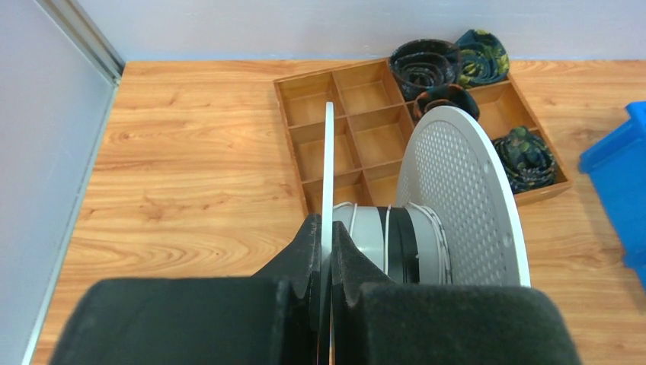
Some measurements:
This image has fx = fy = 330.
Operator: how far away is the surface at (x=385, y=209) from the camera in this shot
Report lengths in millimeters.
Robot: 186
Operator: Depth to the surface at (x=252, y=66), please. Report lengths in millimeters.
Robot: 557
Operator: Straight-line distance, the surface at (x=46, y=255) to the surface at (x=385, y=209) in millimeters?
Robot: 492
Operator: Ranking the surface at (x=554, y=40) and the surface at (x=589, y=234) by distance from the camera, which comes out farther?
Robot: surface at (x=554, y=40)
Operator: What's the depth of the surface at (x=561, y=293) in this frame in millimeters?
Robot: 408
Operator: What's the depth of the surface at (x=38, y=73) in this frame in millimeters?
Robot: 438
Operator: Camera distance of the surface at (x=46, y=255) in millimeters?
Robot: 439
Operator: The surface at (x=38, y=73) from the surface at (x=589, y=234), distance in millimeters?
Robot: 774
